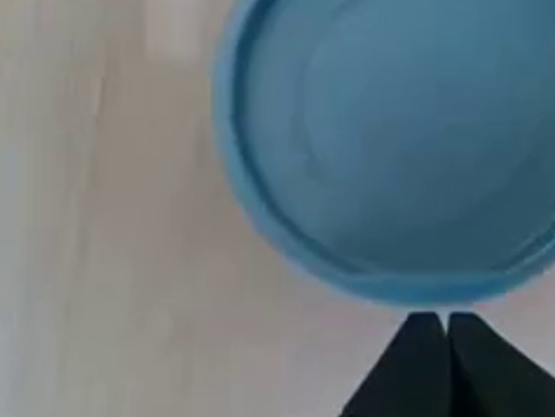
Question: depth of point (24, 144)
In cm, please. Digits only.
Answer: 16.5

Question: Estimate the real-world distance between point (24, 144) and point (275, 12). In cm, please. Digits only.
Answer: 7.1

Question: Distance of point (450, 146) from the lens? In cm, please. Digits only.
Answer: 11.8

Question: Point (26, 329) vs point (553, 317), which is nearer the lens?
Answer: point (553, 317)

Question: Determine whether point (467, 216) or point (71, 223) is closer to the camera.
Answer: point (467, 216)

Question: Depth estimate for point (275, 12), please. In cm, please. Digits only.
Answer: 12.0

